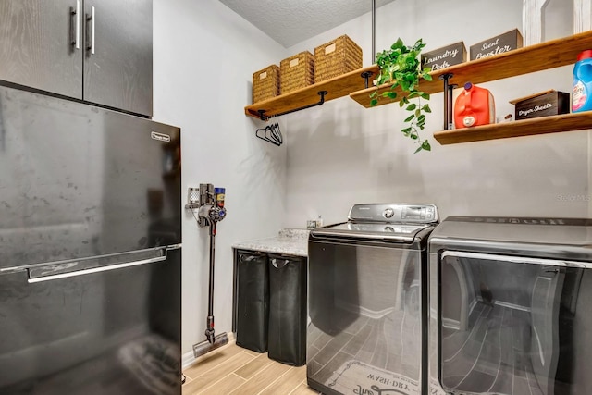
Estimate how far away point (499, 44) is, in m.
1.659
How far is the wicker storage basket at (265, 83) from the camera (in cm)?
250.6
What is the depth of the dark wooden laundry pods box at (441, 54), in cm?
181.6
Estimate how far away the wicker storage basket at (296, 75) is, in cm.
233.2
